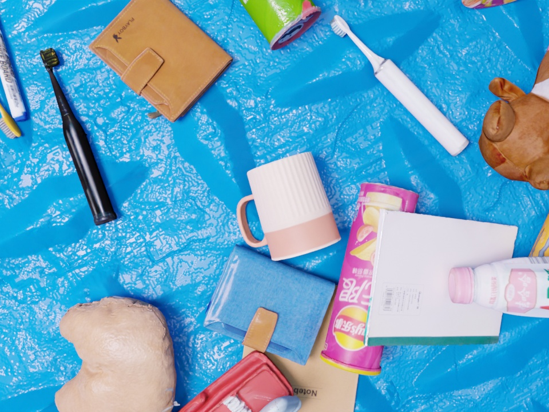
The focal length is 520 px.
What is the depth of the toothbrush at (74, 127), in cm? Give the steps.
Edges: (45, 50), (107, 222)
True span across the line of sight ≈ 21.3 cm
Span in the image = √((107 - 45)² + (222 - 50)²) = 183 px
Depth = focal length × true span / span in the image = 520 × 21.3 / 183 = 60.5 cm
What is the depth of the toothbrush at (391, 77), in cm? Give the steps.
Edges: (333, 16), (462, 150)
True span across the line of sight ≈ 22.4 cm
Span in the image = √((462 - 333)² + (150 - 16)²) = 186 px
Depth = focal length × true span / span in the image = 520 × 22.4 / 186 = 62.6 cm
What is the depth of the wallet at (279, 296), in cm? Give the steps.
Edges: (216, 285), (320, 325)
True span across the line of sight ≈ 13.2 cm
Span in the image = √((320 - 216)² + (325 - 285)²) = 111 px
Depth = focal length × true span / span in the image = 520 × 13.2 / 111 = 61.8 cm
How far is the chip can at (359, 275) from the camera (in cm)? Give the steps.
Edges: (389, 185), (348, 371)
True span across the line of sight ≈ 22.0 cm
Span in the image = √((389 - 348)² + (371 - 185)²) = 190 px
Depth = focal length × true span / span in the image = 520 × 22.0 / 190 = 60.2 cm
